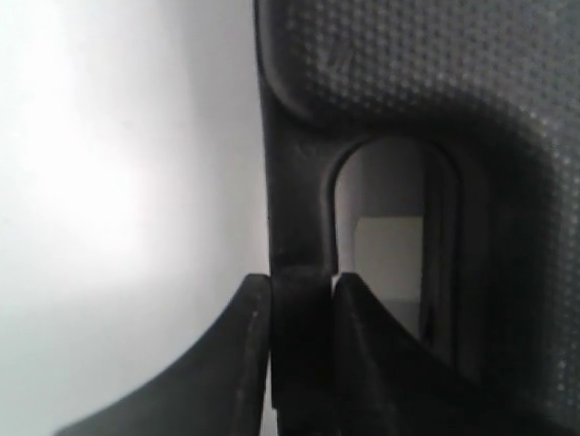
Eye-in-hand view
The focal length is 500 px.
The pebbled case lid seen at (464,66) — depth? Approximately 84 millimeters.
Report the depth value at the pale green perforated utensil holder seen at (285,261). I can't tell, because I don't see any pale green perforated utensil holder.
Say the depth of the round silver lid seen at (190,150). I don't see the round silver lid anywhere in the frame.
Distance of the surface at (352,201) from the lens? Approximately 152 millimeters.
